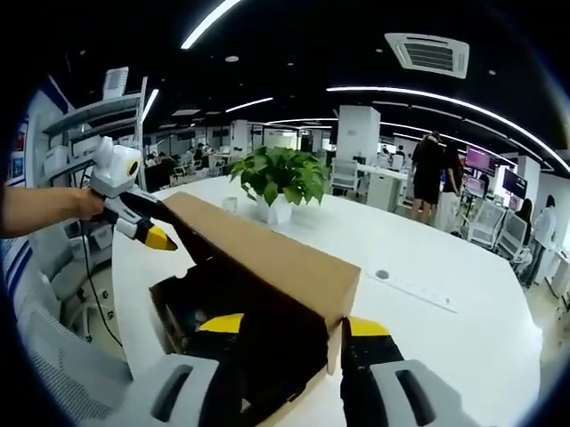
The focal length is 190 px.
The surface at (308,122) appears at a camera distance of 544 cm.
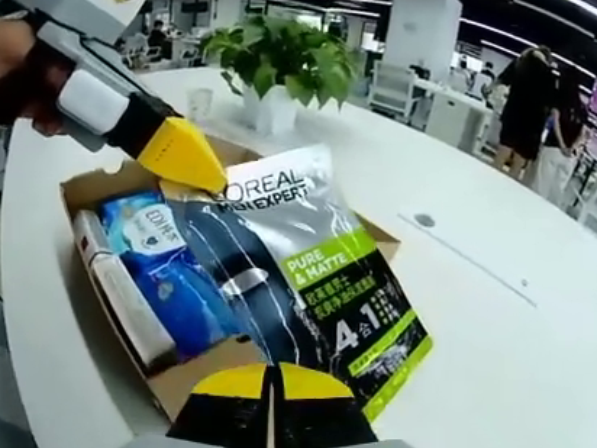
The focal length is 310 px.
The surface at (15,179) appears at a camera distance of 43 cm.
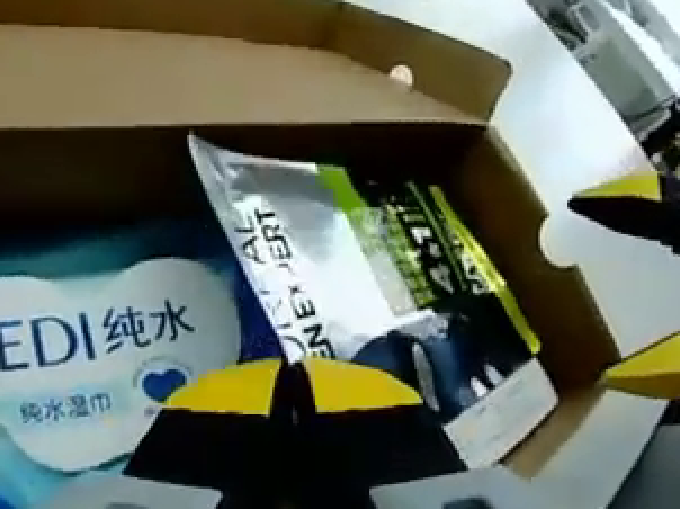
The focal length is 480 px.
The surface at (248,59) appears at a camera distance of 25 cm.
